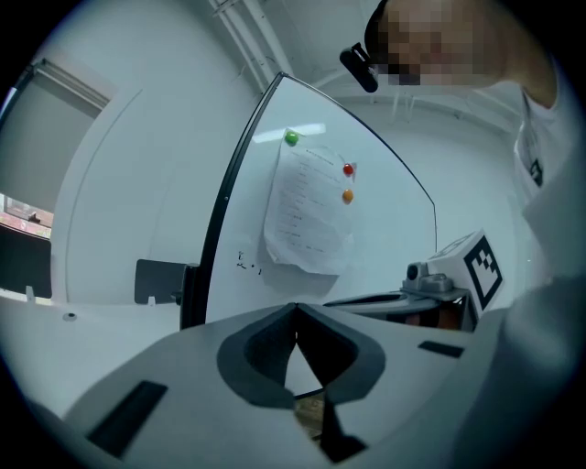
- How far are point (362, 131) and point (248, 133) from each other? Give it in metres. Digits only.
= 0.406
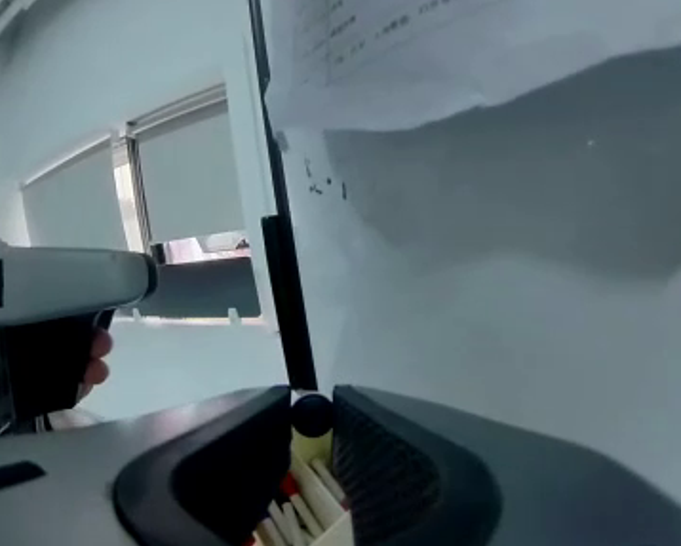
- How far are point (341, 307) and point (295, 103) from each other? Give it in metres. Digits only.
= 0.132
